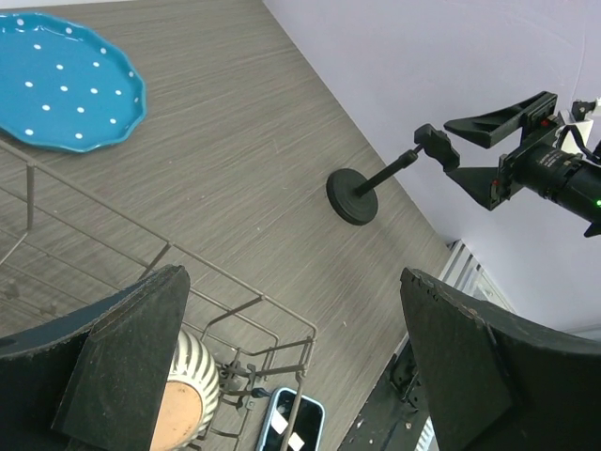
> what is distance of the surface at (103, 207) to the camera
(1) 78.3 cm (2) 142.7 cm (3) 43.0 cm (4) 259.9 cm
3
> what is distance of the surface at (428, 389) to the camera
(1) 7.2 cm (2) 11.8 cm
2
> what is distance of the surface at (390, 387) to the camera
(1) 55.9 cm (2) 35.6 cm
1
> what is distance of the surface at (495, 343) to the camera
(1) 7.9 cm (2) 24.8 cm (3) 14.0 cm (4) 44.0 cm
1
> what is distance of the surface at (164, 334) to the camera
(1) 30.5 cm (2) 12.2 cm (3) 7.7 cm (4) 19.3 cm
2
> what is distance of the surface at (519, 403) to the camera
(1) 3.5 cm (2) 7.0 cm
2
